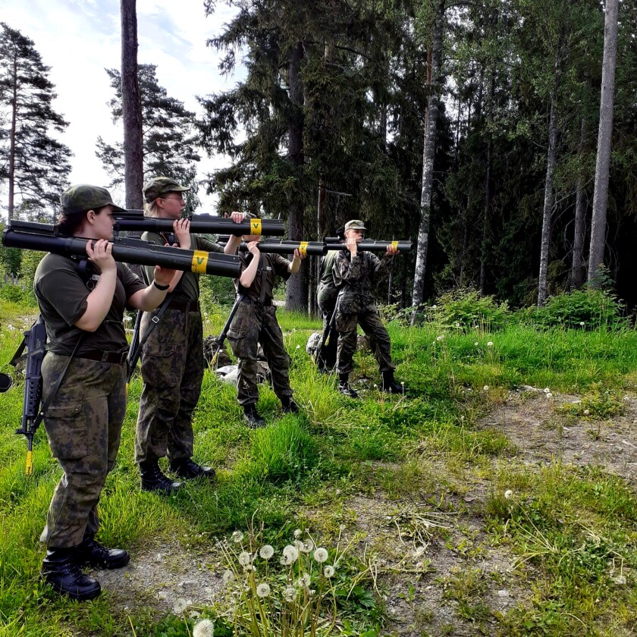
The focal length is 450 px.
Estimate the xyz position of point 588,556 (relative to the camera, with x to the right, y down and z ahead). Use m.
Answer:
(1.77, 1.55, 2.91)

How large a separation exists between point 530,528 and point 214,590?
7.28 feet

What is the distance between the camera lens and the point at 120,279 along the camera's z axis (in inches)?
117

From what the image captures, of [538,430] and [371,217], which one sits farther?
[371,217]

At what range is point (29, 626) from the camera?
229 centimetres

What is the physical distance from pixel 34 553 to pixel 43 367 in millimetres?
1190

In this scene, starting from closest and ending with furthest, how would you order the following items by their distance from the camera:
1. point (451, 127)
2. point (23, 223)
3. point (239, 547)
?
point (23, 223)
point (239, 547)
point (451, 127)

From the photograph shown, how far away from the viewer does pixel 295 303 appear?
48.5ft

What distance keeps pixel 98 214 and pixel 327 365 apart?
477 centimetres

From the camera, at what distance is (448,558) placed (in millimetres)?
2973

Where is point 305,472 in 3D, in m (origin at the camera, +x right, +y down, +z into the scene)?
(-0.11, 1.36, 3.96)

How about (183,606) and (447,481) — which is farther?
(447,481)

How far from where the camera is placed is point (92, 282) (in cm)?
263

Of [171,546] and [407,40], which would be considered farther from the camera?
[407,40]

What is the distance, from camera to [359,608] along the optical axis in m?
2.52

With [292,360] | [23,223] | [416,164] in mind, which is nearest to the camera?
[23,223]

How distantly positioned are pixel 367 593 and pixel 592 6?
2007 cm

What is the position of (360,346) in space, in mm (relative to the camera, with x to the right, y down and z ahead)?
(736, 484, 7793)

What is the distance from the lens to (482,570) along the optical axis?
9.37 ft

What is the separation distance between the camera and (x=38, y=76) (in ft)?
82.7

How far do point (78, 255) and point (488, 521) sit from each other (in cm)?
334

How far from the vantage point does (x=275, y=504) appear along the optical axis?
347 centimetres

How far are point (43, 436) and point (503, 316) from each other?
829 cm
